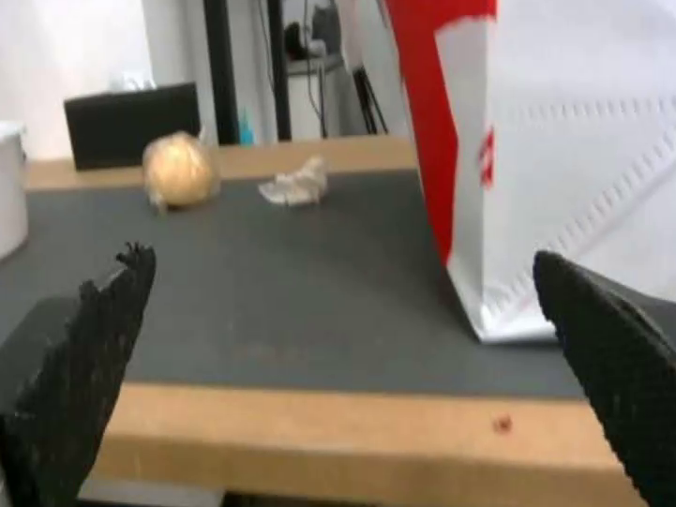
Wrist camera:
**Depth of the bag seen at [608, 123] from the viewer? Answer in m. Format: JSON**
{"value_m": 0.244}

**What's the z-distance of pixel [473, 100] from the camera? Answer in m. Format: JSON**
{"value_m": 0.253}

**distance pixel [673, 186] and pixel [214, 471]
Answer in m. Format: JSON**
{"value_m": 0.265}

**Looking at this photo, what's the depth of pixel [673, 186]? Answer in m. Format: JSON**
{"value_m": 0.246}

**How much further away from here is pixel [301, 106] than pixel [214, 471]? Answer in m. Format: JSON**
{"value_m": 1.694}

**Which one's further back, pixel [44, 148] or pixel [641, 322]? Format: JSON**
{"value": "pixel [44, 148]"}

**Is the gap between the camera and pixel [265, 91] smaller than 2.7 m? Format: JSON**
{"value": true}

